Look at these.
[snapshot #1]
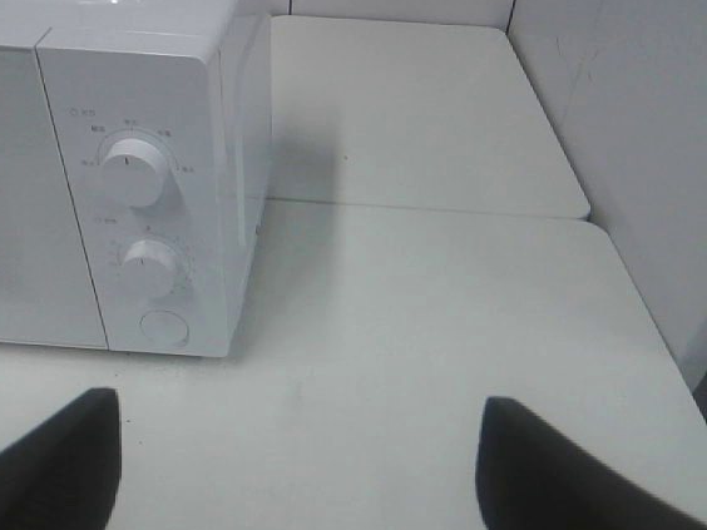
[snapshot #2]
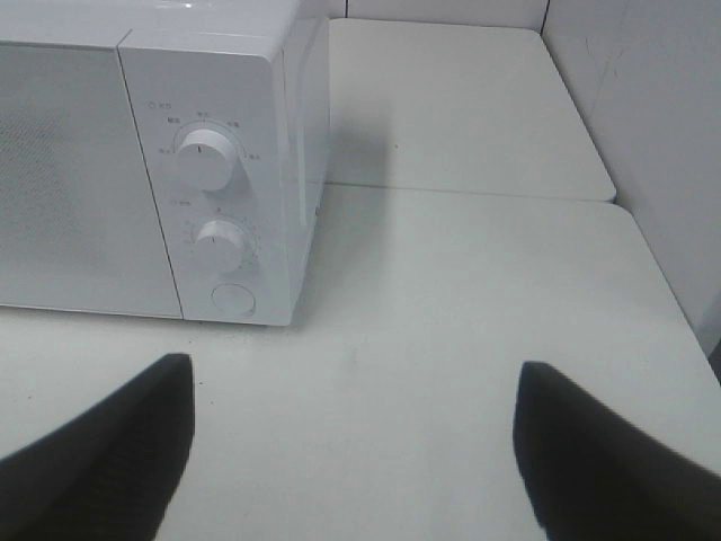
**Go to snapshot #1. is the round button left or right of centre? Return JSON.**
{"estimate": "left"}

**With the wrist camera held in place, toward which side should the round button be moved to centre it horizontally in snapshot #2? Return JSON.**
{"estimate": "right"}

